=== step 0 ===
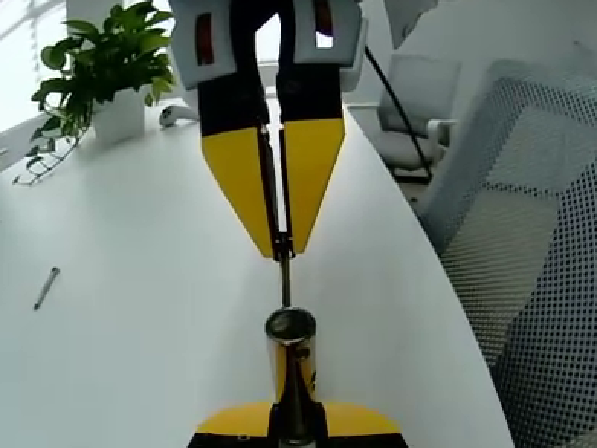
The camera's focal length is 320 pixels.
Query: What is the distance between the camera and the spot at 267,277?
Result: roughly 0.200 metres
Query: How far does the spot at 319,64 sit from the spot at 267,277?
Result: roughly 0.134 metres
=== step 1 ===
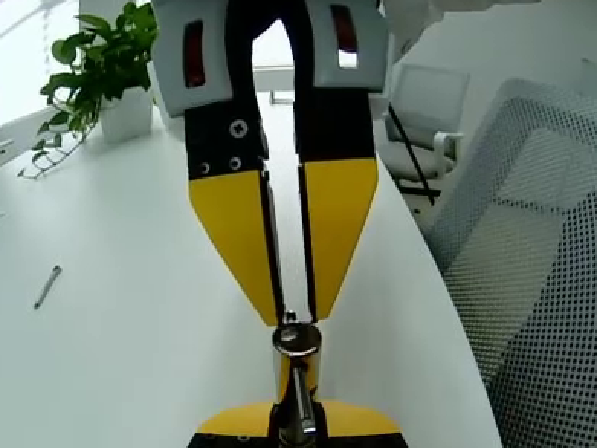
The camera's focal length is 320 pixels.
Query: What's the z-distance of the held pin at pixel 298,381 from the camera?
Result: roughly 0.086 metres
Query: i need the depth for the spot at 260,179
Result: roughly 0.086 metres
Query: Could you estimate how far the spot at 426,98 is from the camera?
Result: roughly 1.602 metres
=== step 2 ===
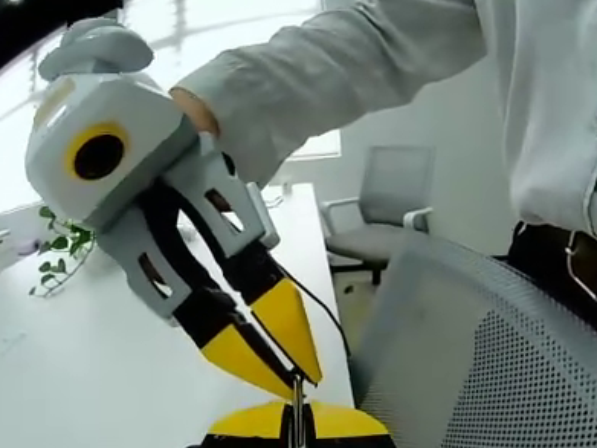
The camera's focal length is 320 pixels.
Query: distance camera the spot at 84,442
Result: roughly 0.209 metres
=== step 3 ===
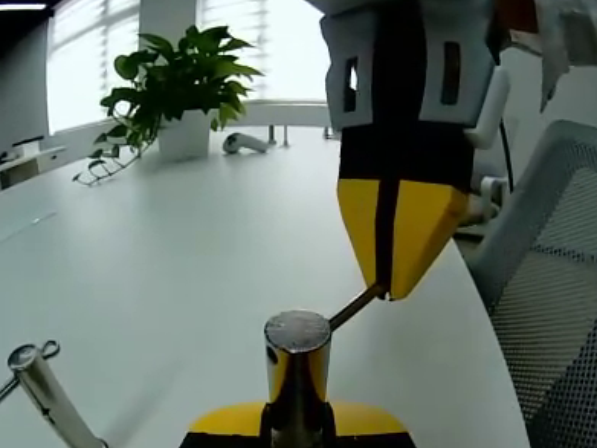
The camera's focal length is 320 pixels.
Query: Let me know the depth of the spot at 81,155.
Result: roughly 2.962 metres
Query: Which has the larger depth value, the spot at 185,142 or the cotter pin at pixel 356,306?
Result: the spot at 185,142
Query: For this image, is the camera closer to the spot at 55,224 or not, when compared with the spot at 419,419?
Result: no
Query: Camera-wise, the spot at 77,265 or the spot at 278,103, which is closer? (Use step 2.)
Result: the spot at 278,103
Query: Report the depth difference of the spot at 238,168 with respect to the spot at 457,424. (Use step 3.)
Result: roughly 0.534 metres
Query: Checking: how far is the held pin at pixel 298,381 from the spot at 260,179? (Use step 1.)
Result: roughly 0.059 metres
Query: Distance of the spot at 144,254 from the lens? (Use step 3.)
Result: roughly 0.277 metres
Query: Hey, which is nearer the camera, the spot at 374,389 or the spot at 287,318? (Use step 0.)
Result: the spot at 287,318
